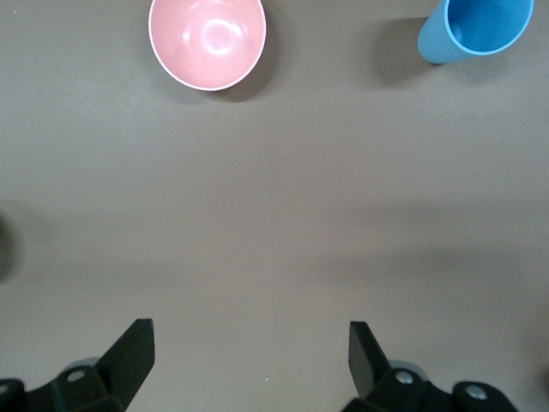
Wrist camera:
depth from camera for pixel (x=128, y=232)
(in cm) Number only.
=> 48.8
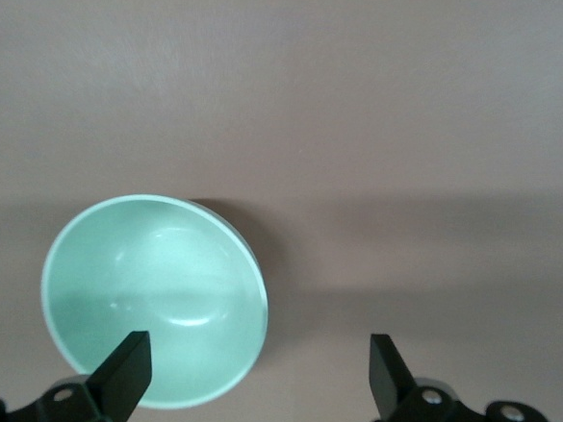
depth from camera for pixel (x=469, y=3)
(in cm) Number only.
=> 21.8
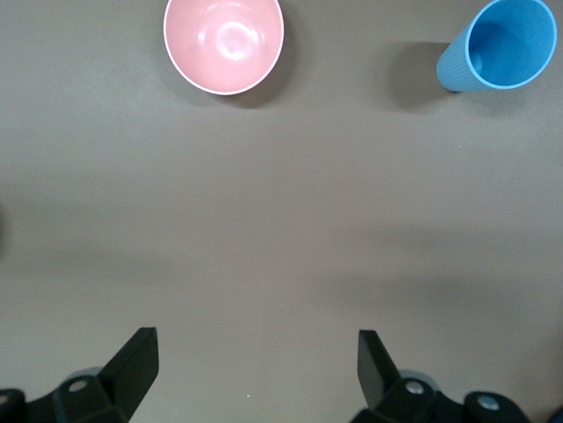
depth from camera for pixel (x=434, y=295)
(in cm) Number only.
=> 47.8
